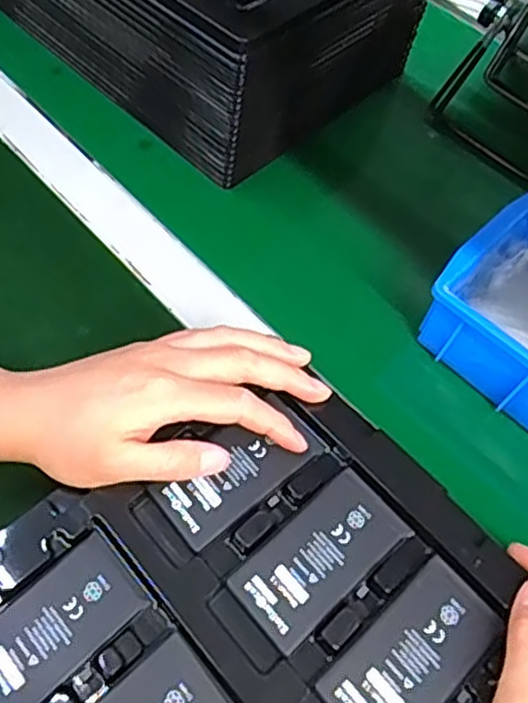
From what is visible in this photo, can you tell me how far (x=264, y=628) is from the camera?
1.099ft

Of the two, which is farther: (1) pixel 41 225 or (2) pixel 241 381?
(1) pixel 41 225

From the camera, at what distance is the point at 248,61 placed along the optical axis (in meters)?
0.430

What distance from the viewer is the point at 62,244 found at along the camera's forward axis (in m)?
0.481

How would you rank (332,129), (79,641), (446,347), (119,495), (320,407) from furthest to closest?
(332,129) > (446,347) > (320,407) > (119,495) > (79,641)

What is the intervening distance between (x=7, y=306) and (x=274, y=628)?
10.30 inches

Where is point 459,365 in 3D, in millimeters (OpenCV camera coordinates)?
(124, 8, 452)

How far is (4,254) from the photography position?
1.549 feet

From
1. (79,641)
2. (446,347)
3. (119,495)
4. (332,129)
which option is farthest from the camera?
(332,129)

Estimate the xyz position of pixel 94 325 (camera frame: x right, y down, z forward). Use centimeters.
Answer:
(-11.3, -1.7, 45.0)

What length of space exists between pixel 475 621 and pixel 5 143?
45.3 centimetres

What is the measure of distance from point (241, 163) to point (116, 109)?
0.399 ft

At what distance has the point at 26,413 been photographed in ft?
1.146

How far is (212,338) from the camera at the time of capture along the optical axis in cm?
38.1

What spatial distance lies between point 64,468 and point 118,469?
29 millimetres

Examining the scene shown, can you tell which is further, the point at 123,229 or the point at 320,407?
the point at 123,229

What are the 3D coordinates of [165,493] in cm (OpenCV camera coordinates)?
(-5.1, 7.3, 36.0)

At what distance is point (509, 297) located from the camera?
477mm

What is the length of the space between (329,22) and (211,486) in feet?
1.073

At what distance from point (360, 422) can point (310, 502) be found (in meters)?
0.055

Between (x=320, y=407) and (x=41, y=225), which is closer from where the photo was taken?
(x=320, y=407)

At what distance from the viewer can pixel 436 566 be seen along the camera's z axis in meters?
0.358

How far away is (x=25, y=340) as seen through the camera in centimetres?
43.4
